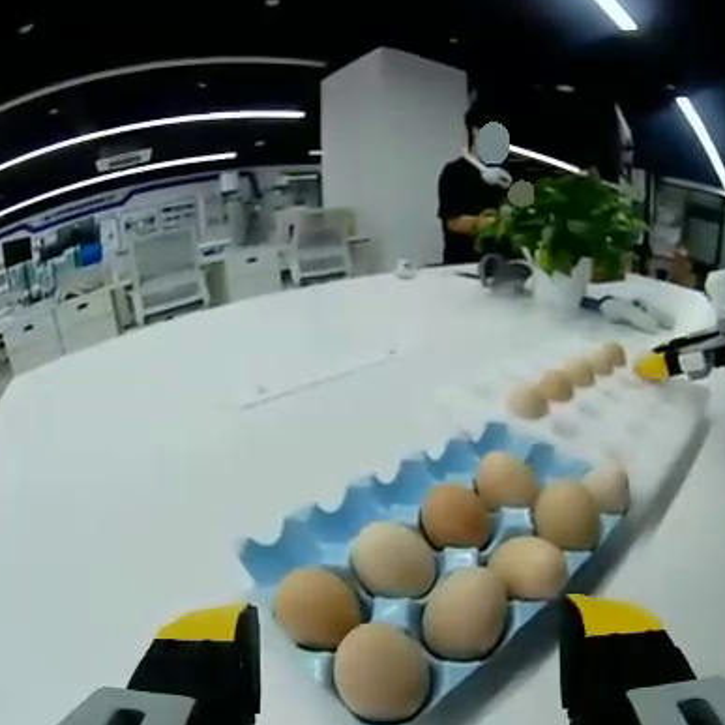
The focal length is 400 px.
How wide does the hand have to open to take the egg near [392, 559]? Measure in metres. Approximately 0.049 metres.
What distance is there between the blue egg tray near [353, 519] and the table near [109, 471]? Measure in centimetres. 28.3 centimetres or so.
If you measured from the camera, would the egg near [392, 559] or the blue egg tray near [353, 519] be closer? That's the egg.
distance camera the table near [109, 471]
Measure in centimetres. 33.0 centimetres from the camera.
